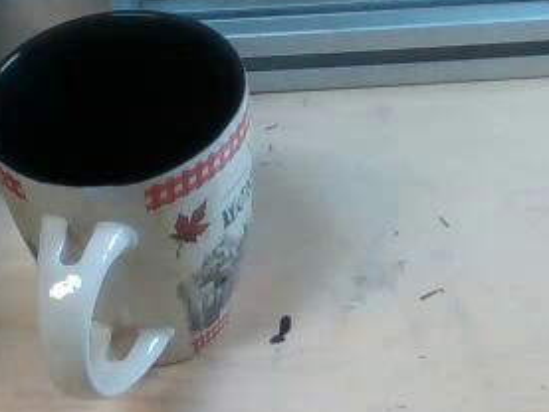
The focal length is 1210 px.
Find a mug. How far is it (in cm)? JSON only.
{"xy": [133, 183], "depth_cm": 34.2}
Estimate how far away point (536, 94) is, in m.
0.516
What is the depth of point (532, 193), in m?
0.476
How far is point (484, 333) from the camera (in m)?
0.430
